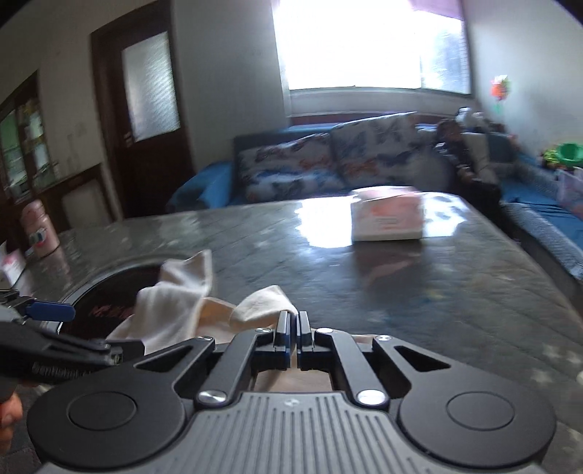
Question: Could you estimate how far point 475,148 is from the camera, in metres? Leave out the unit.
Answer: 1.55

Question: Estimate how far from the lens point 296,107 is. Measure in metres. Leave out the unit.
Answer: 2.27

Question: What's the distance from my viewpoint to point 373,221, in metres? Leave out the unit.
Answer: 0.37

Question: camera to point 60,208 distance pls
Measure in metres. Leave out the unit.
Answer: 1.84

